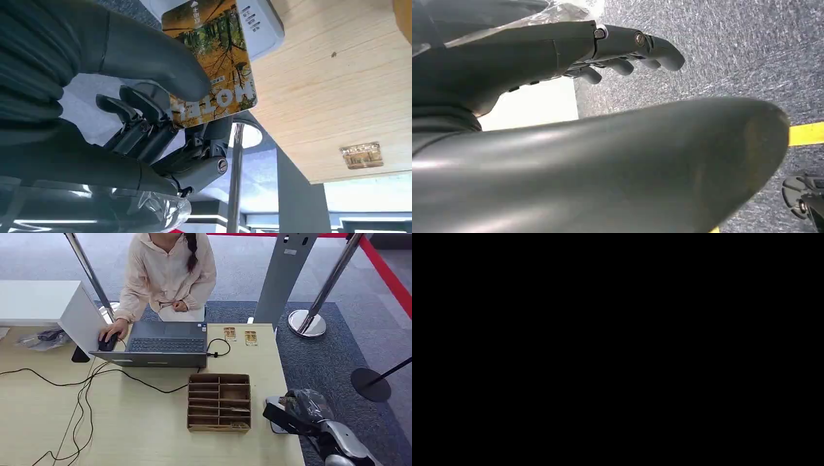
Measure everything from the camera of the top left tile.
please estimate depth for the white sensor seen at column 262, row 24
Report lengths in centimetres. about 17.7 cm
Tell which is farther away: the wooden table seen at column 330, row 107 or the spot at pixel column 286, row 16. the wooden table seen at column 330, row 107
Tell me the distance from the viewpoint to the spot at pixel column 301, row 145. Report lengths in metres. about 0.362 m
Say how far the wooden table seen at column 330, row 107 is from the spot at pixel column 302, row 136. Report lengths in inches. about 3.0 in
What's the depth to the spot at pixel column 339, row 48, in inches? about 8.2 in
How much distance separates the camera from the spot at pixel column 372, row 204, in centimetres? about 225.3 cm
